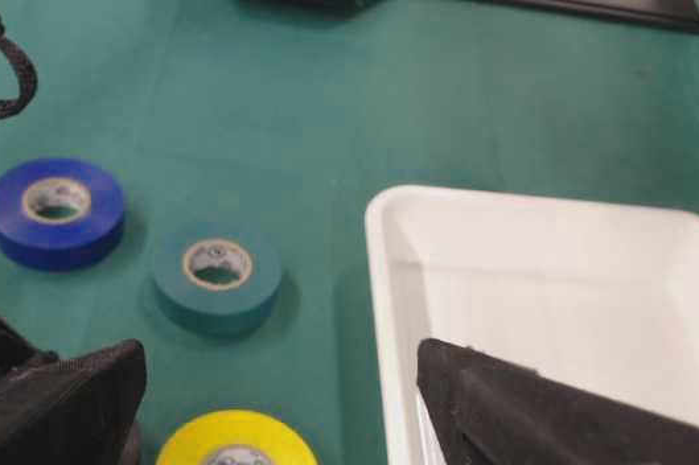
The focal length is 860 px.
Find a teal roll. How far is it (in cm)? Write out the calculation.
Pixel: (216, 270)
Endpoints: (155, 263), (276, 293)
Apparent span = √((276 - 155)² + (293 - 263)²) = 125 px
True span ≈ 6.6 cm
Distance from the camera = focal length × true span / apparent span = 860 × 6.6 / 125 = 45.4 cm
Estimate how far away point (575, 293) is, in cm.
51.4
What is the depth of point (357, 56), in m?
0.650
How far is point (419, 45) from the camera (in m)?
0.674
